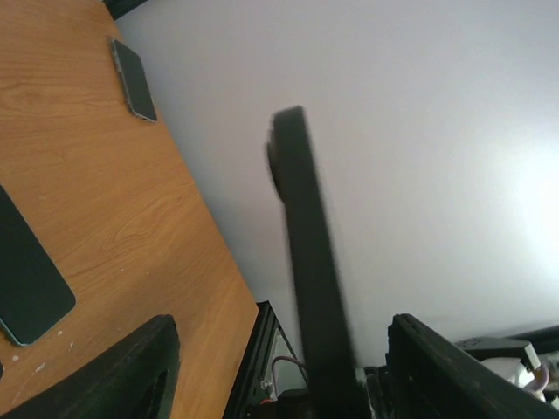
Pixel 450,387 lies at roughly 63mm from the camera.
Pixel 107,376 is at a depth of 61mm.
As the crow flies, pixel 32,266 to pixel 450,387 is 371mm.
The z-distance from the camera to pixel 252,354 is 671mm.
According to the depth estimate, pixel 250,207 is 780mm from the camera.
